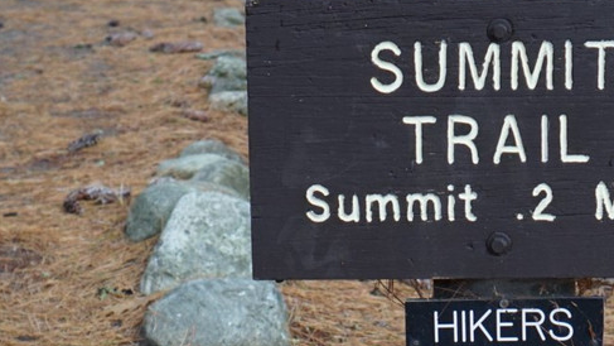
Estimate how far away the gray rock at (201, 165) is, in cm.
482.8
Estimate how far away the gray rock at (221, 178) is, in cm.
473.4
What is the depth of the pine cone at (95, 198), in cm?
478.9
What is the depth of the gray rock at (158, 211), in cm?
438.3
